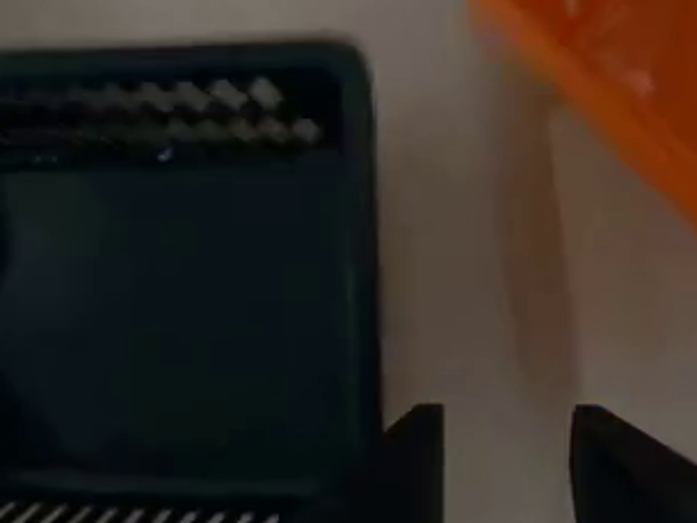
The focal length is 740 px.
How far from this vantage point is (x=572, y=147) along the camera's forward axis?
6.53 inches

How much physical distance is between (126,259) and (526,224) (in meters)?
0.099

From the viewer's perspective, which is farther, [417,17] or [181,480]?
[181,480]

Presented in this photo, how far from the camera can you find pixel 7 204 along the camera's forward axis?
0.657ft

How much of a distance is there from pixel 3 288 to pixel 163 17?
8.0cm

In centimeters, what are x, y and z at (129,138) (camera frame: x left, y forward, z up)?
(4.7, 17.1, 2.6)

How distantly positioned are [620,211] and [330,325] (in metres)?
0.074

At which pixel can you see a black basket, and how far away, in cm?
(60, 288), 19.9 cm

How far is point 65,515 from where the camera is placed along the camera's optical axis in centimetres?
19.5

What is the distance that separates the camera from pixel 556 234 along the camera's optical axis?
168mm

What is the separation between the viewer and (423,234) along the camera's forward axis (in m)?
0.176

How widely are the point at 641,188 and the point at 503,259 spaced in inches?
1.39

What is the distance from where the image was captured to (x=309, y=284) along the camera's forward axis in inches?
7.17

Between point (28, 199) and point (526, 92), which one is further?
point (28, 199)

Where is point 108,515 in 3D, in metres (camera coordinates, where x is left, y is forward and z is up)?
(0.060, 0.192, -0.064)

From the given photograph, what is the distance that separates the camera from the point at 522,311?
0.564 feet

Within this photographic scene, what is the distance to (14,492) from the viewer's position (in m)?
0.206
